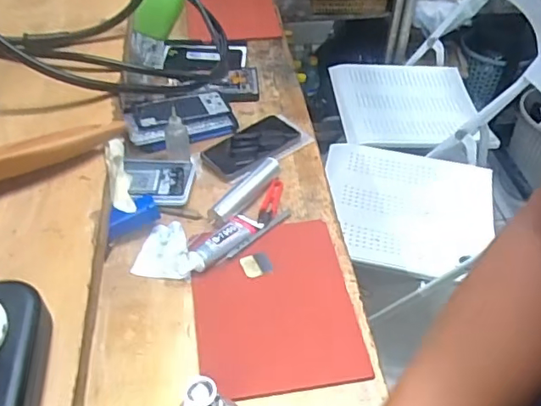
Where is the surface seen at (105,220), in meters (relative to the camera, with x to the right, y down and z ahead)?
(-0.082, 0.009, 0.272)

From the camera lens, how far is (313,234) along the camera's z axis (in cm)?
78.0

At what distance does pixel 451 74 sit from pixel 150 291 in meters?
1.18

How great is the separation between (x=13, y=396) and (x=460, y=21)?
1578 millimetres

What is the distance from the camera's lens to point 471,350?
14.01 inches

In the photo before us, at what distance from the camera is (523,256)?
0.35m

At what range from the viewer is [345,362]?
648mm

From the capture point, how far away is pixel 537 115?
169.5cm

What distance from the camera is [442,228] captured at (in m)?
1.17

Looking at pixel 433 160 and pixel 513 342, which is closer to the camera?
pixel 513 342

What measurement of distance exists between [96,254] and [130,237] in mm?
513

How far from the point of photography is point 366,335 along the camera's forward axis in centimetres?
67.8

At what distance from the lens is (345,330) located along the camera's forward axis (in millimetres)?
683

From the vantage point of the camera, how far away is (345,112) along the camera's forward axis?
1425 mm

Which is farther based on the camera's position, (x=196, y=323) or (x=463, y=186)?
(x=463, y=186)

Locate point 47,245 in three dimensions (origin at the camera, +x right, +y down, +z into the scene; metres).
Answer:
(-0.105, 0.020, 0.255)

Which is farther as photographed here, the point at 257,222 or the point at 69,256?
the point at 257,222

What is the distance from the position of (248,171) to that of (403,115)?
723 millimetres

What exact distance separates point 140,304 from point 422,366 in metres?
0.42

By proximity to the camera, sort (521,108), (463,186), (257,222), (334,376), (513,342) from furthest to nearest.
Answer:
(521,108), (463,186), (257,222), (334,376), (513,342)

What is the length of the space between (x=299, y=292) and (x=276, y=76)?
1.576 feet

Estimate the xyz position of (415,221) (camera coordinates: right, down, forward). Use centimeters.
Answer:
(31.9, 4.0, 119.6)

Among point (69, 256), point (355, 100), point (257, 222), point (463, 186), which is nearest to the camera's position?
point (69, 256)
